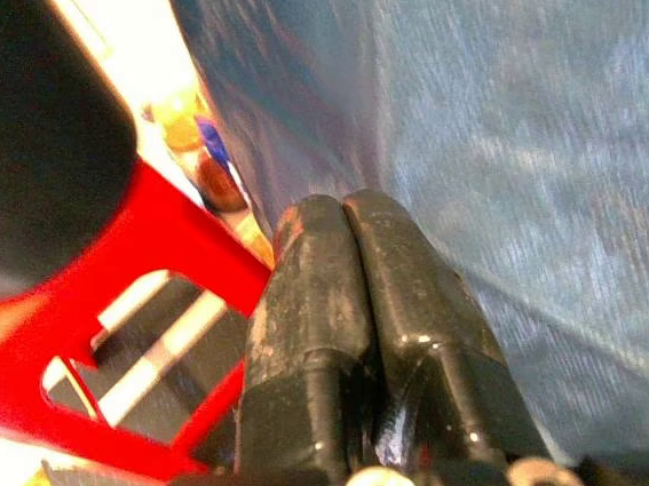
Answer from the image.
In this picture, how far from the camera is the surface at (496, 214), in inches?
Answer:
7.8 inches
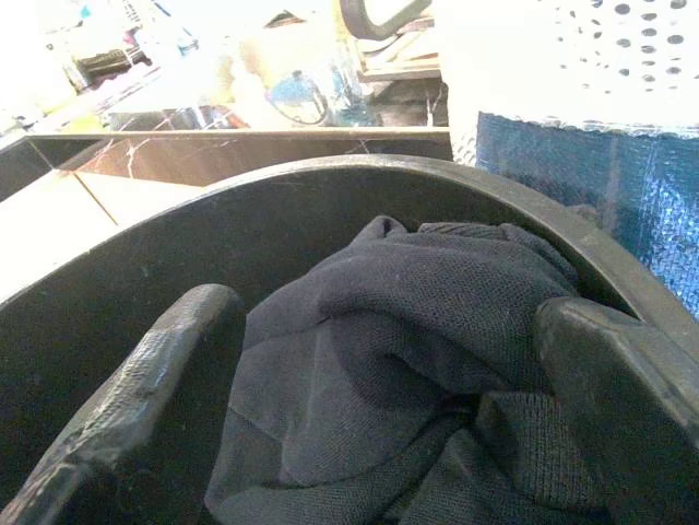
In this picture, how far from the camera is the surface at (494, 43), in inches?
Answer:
7.6 inches
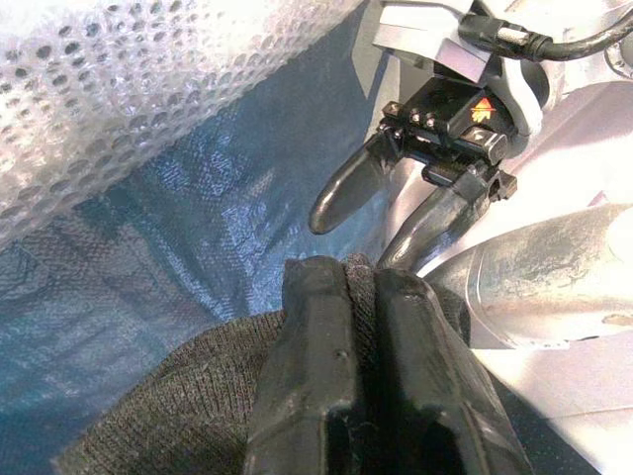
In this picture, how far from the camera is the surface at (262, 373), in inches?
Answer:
2.8 inches
